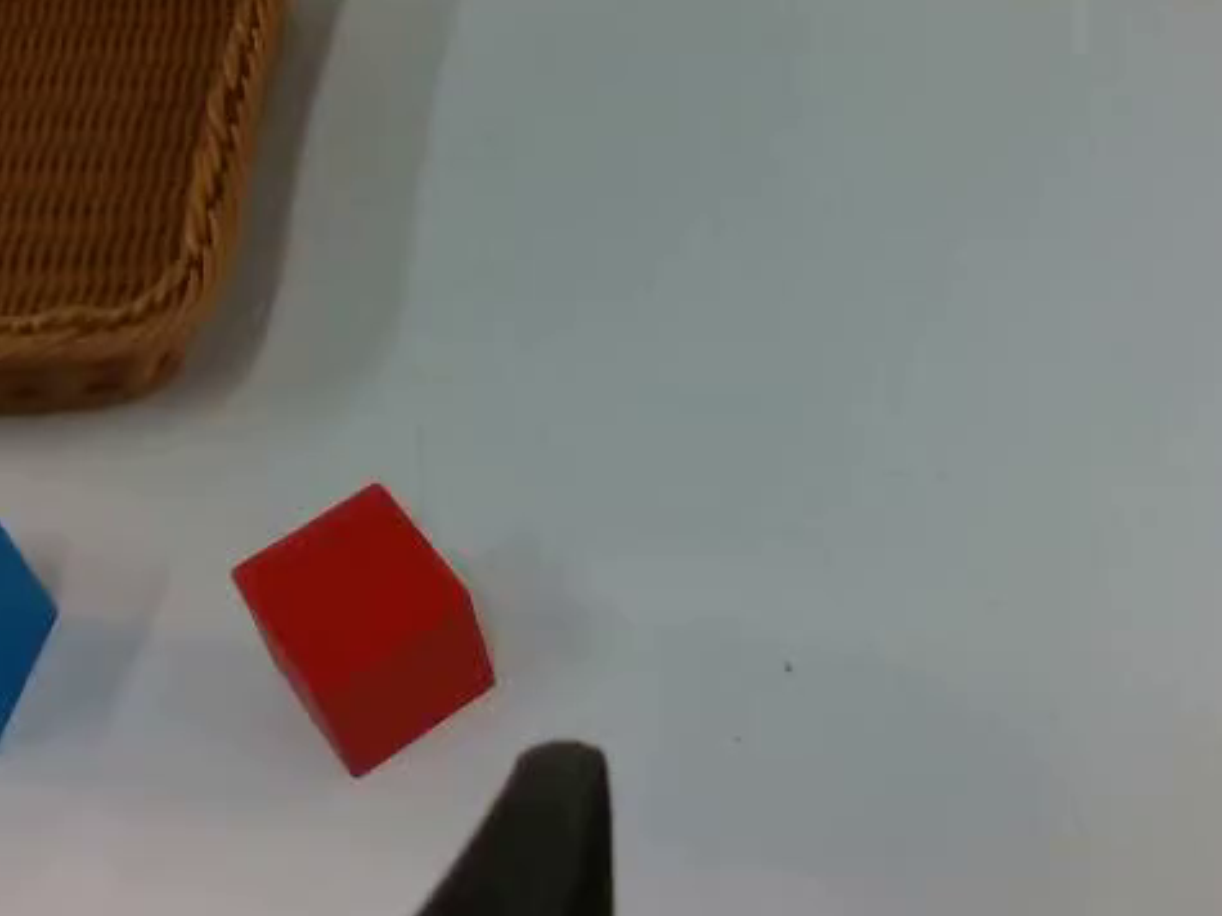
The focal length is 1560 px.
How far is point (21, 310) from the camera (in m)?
0.545
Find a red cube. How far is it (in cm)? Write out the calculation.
Pixel: (361, 613)
Opposite edges: (306, 527), (434, 723)
Size in pixels = sqrt((434 - 306)**2 + (723 - 527)**2) = 234 px
True size ~ 6.6 cm
Depth = focal length * true size / size in pixels = 1560 * 6.6 / 234 = 44.0 cm
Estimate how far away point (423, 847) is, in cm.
42.4
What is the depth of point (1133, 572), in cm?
46.6
